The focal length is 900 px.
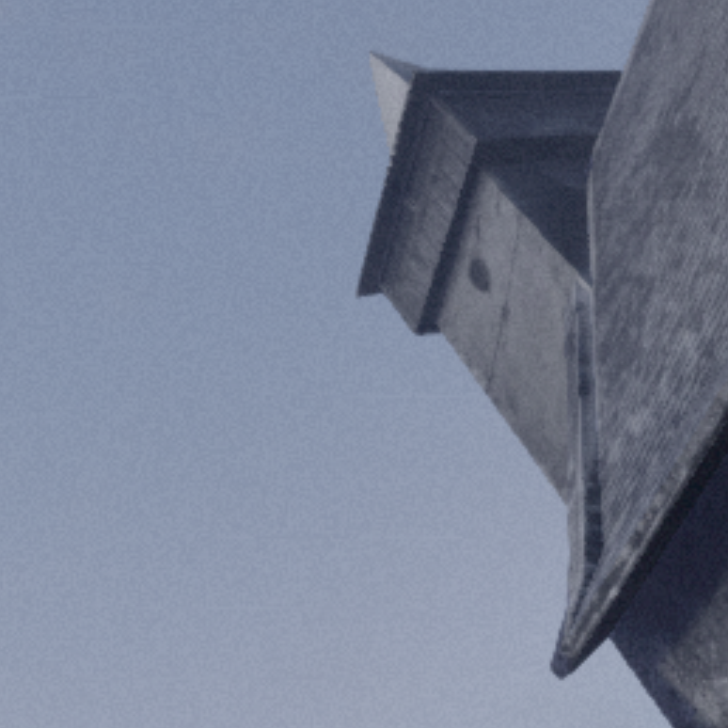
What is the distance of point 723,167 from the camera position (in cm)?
761

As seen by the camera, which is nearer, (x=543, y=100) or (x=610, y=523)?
(x=610, y=523)

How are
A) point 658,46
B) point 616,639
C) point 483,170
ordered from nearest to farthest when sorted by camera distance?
point 616,639, point 658,46, point 483,170

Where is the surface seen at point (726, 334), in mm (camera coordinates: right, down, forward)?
(2815, -268, 6808)

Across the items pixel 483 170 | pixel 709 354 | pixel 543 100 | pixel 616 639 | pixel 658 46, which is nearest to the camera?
pixel 709 354

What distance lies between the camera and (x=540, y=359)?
12753 millimetres

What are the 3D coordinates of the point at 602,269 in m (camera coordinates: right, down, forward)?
(3.07, -1.25, 11.14)

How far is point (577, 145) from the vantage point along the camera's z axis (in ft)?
45.2

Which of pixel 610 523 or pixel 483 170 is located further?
pixel 483 170

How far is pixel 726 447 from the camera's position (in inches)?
263

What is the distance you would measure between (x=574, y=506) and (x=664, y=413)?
192 centimetres

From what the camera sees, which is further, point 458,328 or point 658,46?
point 458,328

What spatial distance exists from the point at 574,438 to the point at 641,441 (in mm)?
1749

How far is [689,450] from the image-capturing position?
248 inches

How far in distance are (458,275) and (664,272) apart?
581 cm

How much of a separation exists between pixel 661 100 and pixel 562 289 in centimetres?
290

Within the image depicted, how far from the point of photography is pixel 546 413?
12881mm

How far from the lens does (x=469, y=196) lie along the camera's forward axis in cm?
1352

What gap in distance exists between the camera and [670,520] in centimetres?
691

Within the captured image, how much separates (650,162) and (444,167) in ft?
14.0

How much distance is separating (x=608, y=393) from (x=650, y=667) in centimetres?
277

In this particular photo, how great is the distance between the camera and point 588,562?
338 inches

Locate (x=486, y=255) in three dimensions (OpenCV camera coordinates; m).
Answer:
(1.94, -1.72, 13.45)
